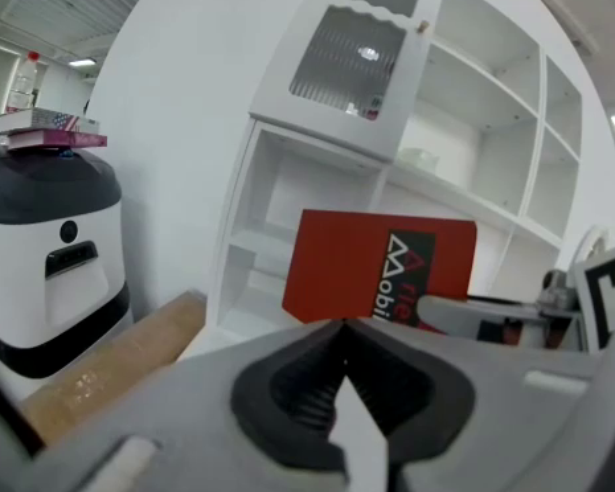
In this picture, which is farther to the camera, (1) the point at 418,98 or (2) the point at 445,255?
(1) the point at 418,98

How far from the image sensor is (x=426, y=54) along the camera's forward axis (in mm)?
260

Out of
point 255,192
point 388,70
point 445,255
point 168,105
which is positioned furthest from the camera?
point 168,105

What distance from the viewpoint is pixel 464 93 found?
35.9 centimetres

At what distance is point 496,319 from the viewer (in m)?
0.100

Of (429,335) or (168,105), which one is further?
(168,105)

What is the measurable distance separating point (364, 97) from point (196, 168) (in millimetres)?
567

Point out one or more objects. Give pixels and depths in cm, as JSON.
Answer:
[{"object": "louvred door", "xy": [349, 50], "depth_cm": 28.4}]

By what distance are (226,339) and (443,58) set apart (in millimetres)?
877

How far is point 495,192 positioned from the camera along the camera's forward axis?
1.439 feet

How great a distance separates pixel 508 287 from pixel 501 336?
2.667ft

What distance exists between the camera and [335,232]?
10.22 inches

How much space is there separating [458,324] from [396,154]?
32.1 centimetres

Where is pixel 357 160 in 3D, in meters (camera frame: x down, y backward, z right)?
(-0.169, -0.363, 0.098)

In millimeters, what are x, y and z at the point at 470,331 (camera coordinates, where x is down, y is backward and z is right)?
(66, -114, 115)

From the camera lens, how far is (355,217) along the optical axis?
23.8 centimetres

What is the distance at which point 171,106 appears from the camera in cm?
55.3

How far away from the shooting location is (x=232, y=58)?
493 mm
